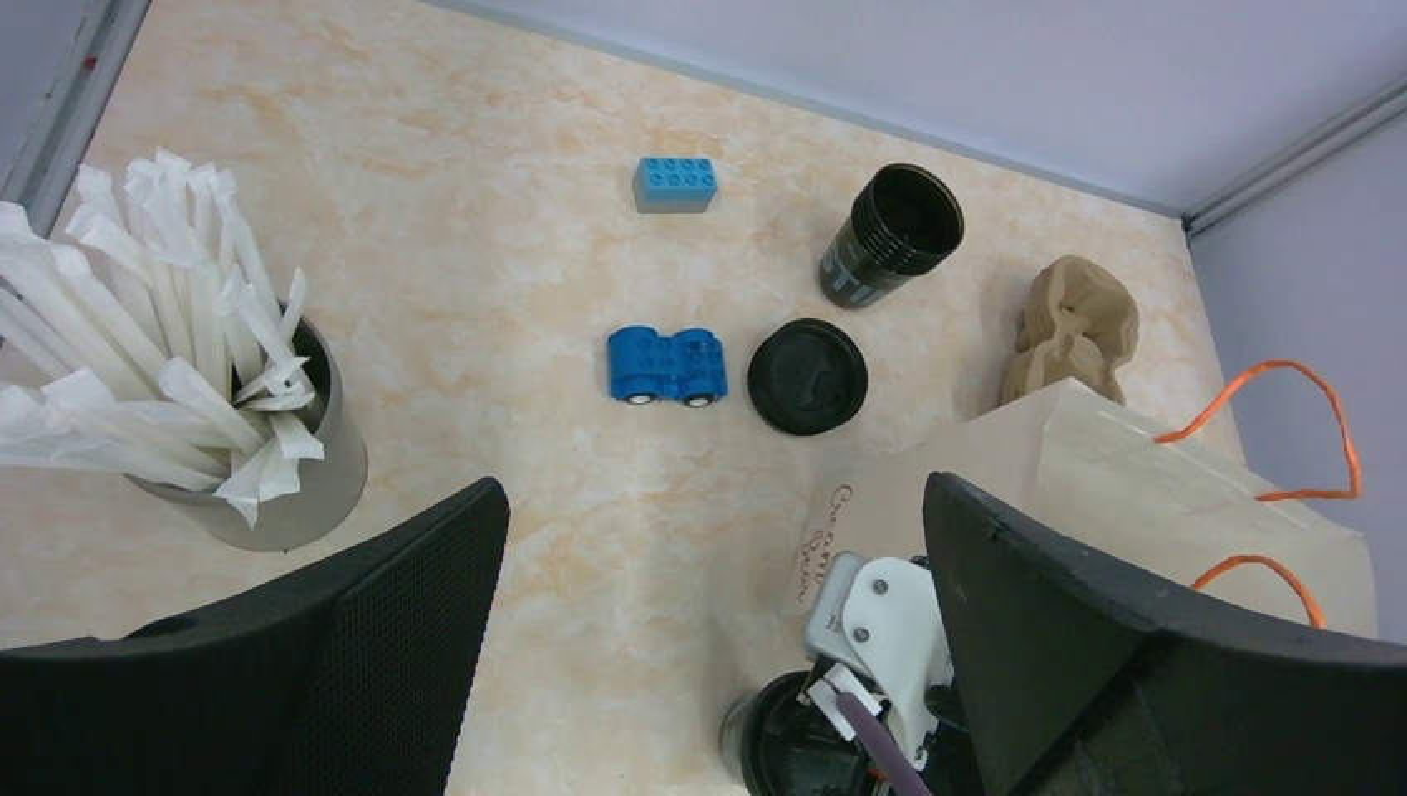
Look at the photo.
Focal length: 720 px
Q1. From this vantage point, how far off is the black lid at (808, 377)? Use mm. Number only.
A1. 589

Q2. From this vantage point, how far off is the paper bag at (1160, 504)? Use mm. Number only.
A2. 431

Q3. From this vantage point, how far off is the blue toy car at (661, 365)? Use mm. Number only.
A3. 551

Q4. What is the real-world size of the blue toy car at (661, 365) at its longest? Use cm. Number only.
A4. 9.3

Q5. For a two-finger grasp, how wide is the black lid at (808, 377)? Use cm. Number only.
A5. 9.7

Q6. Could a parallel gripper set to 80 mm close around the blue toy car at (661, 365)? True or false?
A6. true

